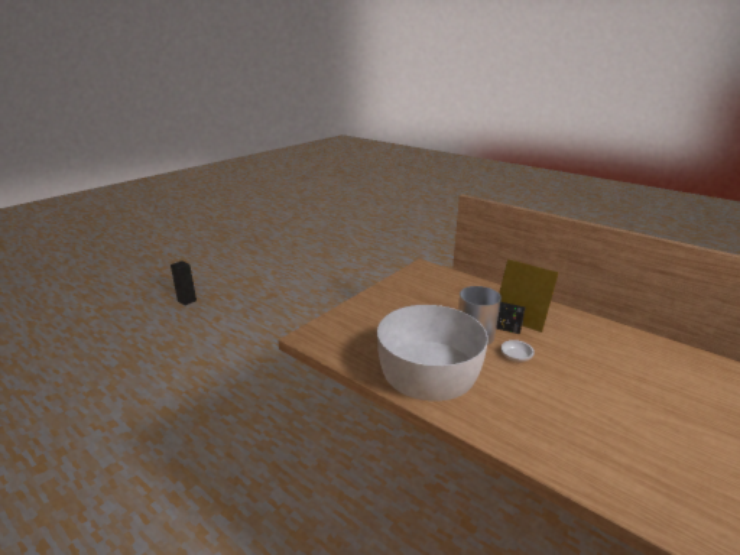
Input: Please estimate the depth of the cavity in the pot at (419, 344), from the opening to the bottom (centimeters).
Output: 8.8
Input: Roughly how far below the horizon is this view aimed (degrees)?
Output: 27
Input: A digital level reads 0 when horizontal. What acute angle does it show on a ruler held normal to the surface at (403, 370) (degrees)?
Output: 4
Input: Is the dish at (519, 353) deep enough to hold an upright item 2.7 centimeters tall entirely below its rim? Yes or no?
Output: No
